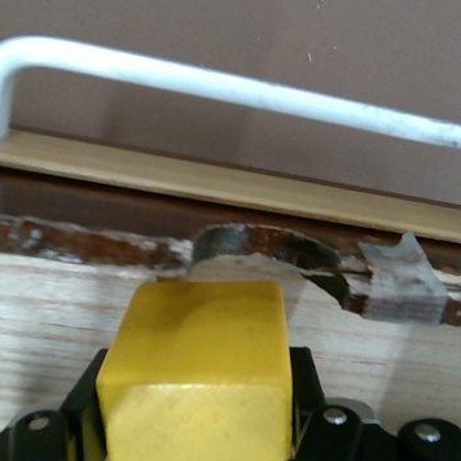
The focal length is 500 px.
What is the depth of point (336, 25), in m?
0.268
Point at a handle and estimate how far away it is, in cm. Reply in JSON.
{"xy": [13, 56], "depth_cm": 12.3}
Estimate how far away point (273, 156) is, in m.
0.291
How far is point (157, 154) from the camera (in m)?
0.153
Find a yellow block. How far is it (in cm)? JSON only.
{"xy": [194, 380], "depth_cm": 11.8}
